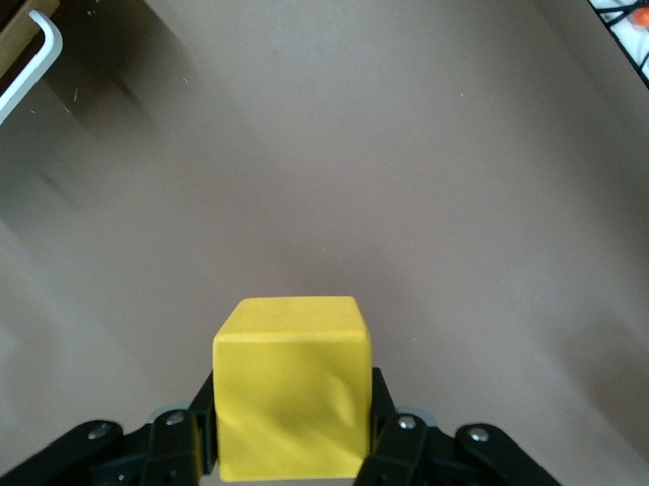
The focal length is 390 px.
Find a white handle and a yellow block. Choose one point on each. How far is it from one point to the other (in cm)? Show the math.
White handle: pixel (48, 53), depth ≈ 35.1 cm
Yellow block: pixel (294, 354), depth ≈ 12.3 cm
Gap across the image ≈ 31.9 cm
Depth gap = 35.1 - 12.3 = 22.8 cm
Total distance = √(gap across the image² + depth gap²) = √(31.9² + 22.8²) = 39.2 cm
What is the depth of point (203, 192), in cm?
52.0
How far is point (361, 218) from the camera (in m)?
0.507
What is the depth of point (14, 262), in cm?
56.7
